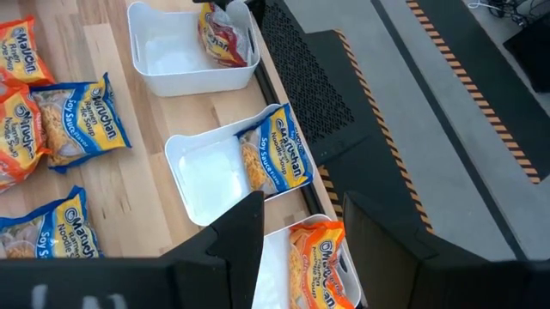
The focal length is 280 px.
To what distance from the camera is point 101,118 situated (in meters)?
0.422

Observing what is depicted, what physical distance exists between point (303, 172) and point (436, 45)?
6.413ft

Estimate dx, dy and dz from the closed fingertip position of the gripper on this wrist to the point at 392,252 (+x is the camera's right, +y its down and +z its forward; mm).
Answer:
(17, 5, -42)

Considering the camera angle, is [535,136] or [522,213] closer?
[522,213]

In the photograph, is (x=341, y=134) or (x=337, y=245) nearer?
(x=337, y=245)

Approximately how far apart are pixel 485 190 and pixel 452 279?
1972 mm

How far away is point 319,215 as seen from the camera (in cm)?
41.6

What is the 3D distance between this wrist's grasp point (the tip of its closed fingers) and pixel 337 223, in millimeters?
312

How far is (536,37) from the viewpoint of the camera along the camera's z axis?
1.881 m

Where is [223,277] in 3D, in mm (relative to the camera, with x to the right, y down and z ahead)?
(-11, 24, 55)

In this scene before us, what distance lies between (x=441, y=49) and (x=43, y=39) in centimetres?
211.9

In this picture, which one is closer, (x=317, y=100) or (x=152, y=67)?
(x=152, y=67)

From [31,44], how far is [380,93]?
1584mm

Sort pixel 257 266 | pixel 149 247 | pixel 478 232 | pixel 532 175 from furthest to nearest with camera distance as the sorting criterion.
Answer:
pixel 532 175 → pixel 478 232 → pixel 149 247 → pixel 257 266

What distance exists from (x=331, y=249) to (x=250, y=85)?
334 mm

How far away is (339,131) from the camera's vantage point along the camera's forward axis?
0.874 metres

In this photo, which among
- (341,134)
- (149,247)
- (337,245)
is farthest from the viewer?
(341,134)

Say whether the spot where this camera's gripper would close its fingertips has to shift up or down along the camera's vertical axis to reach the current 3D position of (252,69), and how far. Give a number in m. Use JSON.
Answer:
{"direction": "up", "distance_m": 0.166}

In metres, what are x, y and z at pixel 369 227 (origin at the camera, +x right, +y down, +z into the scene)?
(0.026, 0.020, 0.079)

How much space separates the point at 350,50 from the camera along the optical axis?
1.696m

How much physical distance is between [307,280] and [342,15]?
1.789m

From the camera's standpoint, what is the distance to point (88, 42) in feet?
1.598

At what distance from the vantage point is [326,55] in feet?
5.358

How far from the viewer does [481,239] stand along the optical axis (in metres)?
1.519

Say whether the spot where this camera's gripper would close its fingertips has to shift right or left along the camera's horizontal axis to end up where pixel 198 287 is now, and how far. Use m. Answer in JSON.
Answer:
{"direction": "left", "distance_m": 0.023}

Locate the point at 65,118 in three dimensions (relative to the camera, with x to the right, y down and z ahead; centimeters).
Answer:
(-31.5, -5.7, 40.5)

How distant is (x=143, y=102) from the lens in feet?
1.579
